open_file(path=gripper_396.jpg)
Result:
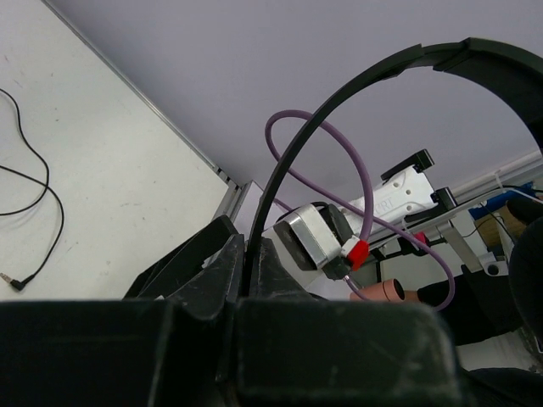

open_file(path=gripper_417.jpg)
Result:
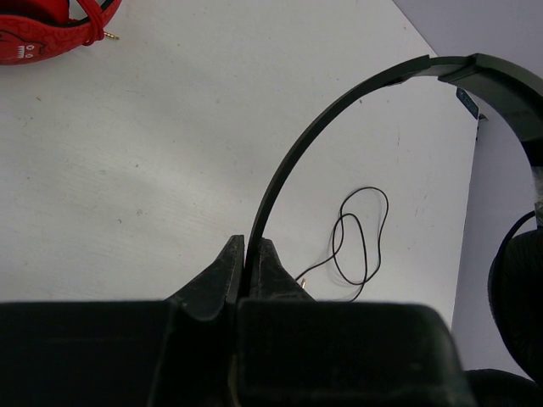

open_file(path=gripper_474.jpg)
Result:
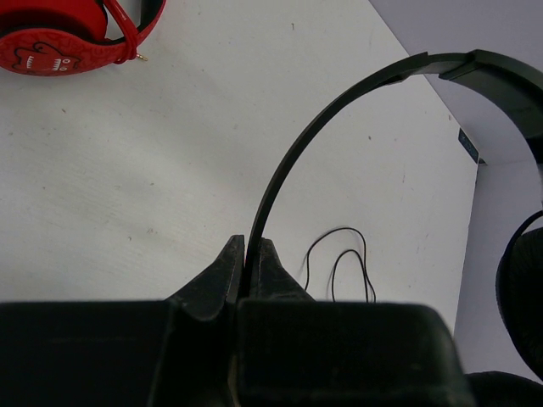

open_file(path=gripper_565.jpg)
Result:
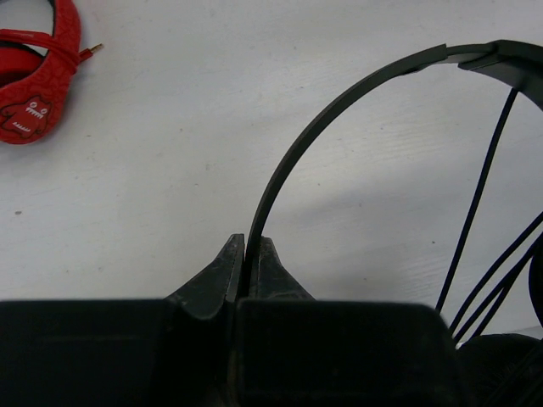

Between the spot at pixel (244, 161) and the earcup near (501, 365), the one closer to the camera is the earcup near (501, 365).
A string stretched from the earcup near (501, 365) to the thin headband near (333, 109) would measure 13.3cm.
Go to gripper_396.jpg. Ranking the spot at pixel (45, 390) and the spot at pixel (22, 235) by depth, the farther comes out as the spot at pixel (22, 235).
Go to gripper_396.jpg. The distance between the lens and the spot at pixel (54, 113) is 50.5cm.
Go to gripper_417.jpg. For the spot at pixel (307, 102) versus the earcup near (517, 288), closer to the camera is the earcup near (517, 288).
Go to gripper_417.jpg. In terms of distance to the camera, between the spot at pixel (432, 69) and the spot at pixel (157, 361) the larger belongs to the spot at pixel (432, 69).
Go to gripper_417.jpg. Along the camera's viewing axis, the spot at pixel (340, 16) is 49.9cm out.
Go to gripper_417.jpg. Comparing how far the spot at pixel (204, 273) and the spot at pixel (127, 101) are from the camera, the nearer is the spot at pixel (204, 273).
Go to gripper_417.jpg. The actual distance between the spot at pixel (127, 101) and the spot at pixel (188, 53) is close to 8.9cm.
